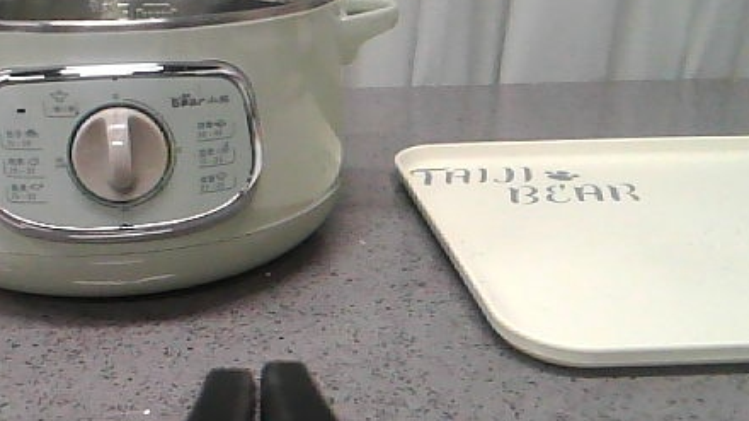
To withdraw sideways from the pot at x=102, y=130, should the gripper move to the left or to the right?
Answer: right
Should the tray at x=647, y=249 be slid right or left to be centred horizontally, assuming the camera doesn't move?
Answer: left
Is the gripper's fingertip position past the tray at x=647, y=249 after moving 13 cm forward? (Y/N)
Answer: N
